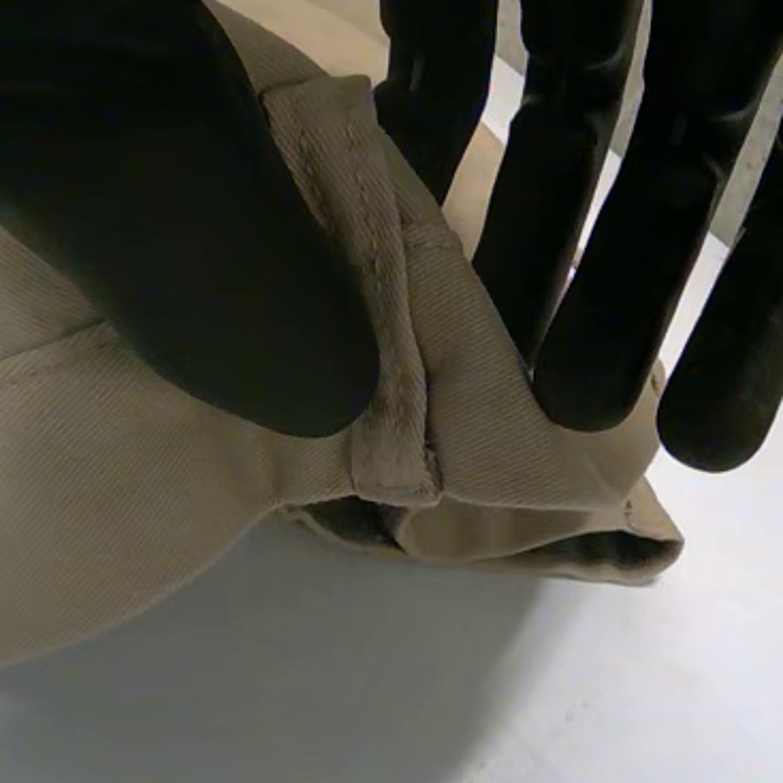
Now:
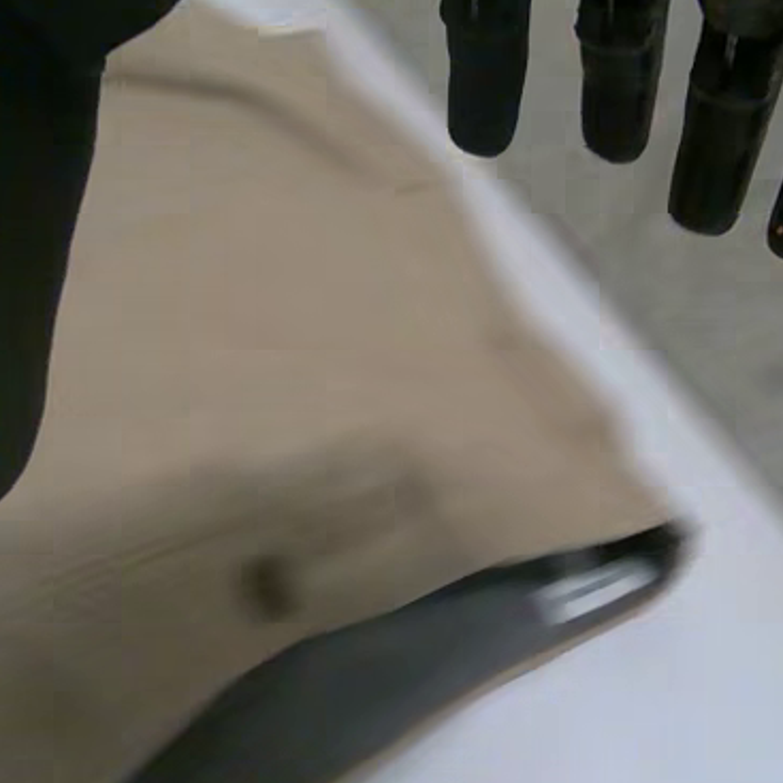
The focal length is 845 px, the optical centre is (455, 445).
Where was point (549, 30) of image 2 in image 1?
out of view
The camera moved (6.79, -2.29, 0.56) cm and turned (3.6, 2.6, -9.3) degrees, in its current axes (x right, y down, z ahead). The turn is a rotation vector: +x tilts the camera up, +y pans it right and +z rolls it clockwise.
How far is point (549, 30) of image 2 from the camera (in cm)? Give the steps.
In image 1: out of view, so can't triangulate
Depth by eye ≈ 66.9 cm
